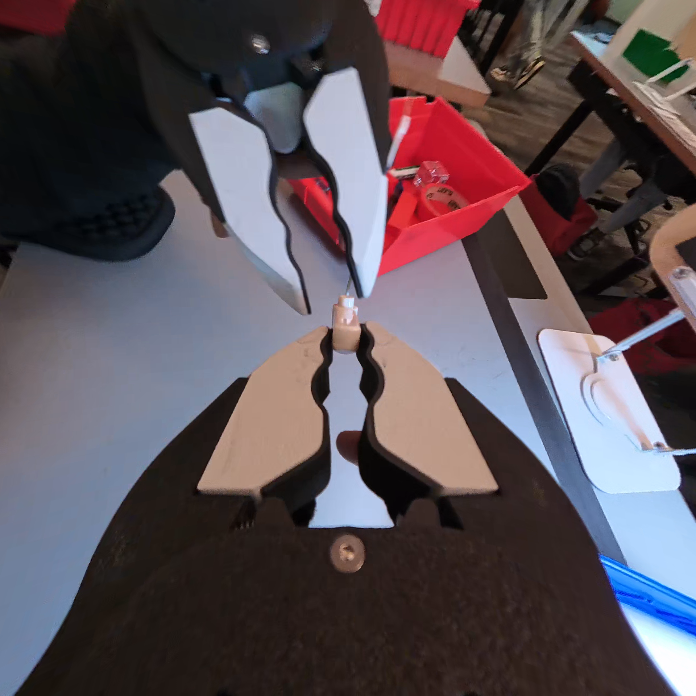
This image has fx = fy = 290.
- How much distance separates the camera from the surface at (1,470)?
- about 21.6 cm
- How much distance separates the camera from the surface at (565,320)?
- about 47.7 cm
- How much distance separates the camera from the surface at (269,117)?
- about 14.2 cm
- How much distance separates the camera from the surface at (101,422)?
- about 24.6 cm
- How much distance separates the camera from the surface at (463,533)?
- about 5.2 cm
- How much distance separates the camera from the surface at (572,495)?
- about 34.1 cm
